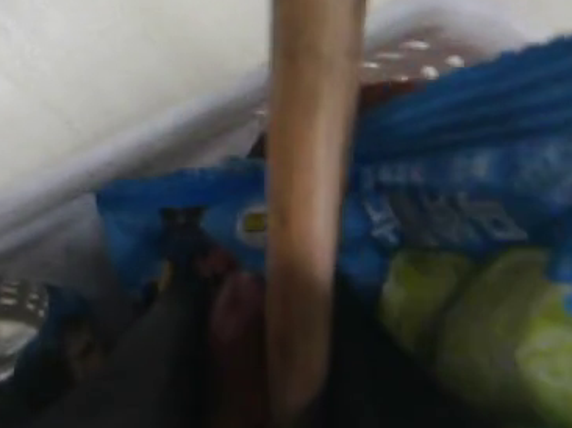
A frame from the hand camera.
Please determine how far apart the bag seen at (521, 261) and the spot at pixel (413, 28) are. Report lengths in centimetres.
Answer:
13.6 centimeters.
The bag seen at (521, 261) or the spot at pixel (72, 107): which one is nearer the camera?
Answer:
The bag seen at (521, 261).
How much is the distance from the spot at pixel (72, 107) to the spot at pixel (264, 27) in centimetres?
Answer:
5.3 centimeters.
